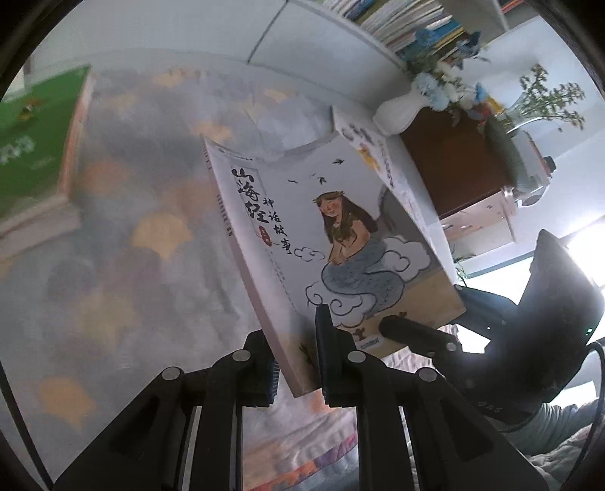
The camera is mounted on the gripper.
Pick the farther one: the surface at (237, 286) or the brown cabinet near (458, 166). The brown cabinet near (458, 166) is deeper.
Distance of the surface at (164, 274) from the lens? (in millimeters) I'd estimate 168 mm.
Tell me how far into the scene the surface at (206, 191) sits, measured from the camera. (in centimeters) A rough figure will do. Roughly 21 cm from the viewpoint.
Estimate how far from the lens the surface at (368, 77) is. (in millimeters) 452 mm or so.
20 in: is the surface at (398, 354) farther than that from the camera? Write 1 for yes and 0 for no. 0
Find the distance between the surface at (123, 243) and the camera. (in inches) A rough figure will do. Depth: 6 in.
